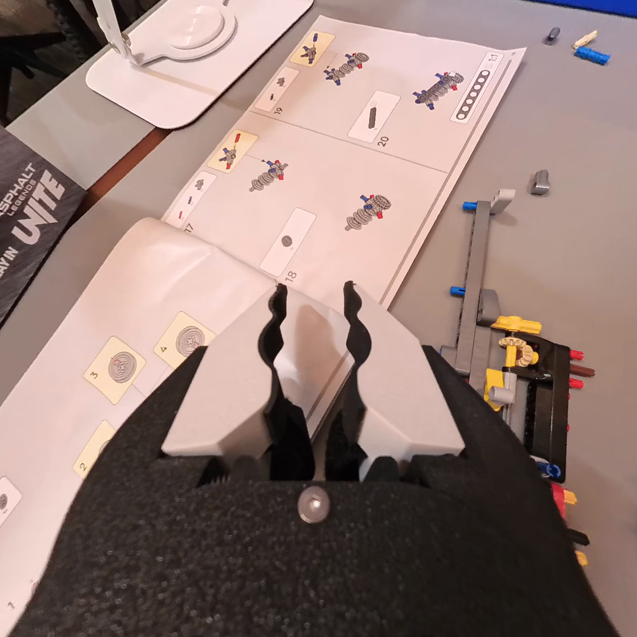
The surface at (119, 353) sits 18.2 cm from the camera.
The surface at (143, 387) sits 17.2 cm from the camera.
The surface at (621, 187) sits 17.8 cm from the camera.
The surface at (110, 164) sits 24.8 cm from the camera.
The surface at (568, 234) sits 17.3 cm from the camera.
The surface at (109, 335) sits 18.6 cm from the camera.
